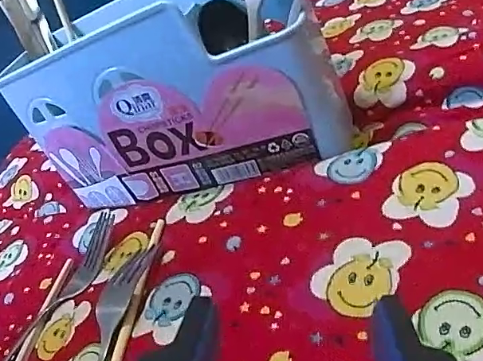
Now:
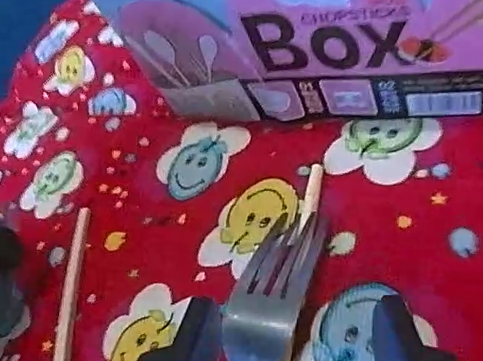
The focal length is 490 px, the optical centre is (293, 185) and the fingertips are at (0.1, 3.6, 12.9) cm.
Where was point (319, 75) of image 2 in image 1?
[158, 165]
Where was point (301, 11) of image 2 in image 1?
[137, 125]
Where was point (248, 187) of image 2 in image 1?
[122, 239]
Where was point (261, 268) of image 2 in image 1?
[123, 279]
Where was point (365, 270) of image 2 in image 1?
[178, 268]
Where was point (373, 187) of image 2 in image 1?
[189, 225]
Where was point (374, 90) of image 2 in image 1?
[191, 170]
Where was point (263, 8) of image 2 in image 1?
[117, 126]
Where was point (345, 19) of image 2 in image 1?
[160, 126]
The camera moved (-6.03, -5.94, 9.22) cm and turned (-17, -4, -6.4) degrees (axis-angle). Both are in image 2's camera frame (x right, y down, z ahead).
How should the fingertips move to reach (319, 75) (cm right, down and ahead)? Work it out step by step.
In image 1: (158, 165)
Lens distortion: small
With the camera's turn undone = (158, 165) rotated by (17, 4, 6.4) degrees = (199, 1)
Disparity in x = 199 - 319 = -120 px
Pixels from centre = 199 - 293 = -94 px
Depth = (focal length · move right - pixels from centre · move ahead) / disparity = (490 · (-6.03) - (-94) · 9.22) / (-120) = (-2954.7 - (-866.68)) / (-120) = -2088.02 / (-120) = 17.4 cm
Right of the camera = (x - centre x) · depth / focal length = (319 - 293) · 17.4 / 490 = 0.9 cm
Down from the camera = (y - centre y) · depth / focal length = (75 - 185) · 17.4 / 490 = -3.9 cm
From the fingertips = (right, down, depth) - fingertips = (0.9, -3.9, 17.4) - (0.1, 3.6, 12.9) = (0.8, -7.5, 4.5) cm
Between the fingers? no
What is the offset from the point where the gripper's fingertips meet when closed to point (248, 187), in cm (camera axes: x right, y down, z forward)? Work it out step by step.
In image 1: (122, 239)
Lens distortion: small
With the camera's turn undone = (122, 239) rotated by (17, 4, 6.4) degrees = (160, 75)
Disparity in y = 75 - 187 = -112 px
Pixels from centre = 75 - 185 = -110 px
Depth = (focal length · move down - pixels from centre · move ahead) / disparity = (490 · (-5.94) - (-110) · 9.22) / (-112) = (-2910.6 - (-1014.2)) / (-112) = -1896.4 / (-112) = 16.9 cm
Right of the camera = (x - centre x) · depth / focal length = (248 - 293) · 16.9 / 490 = -1.6 cm
Down from the camera = (y - centre y) · depth / focal length = (187 - 185) · 16.9 / 490 = 0.1 cm
From the fingertips = (right, down, depth) - fingertips = (-1.6, 0.1, 16.9) - (0.1, 3.6, 12.9) = (-1.7, -3.5, 4.0) cm
Between the fingers? no
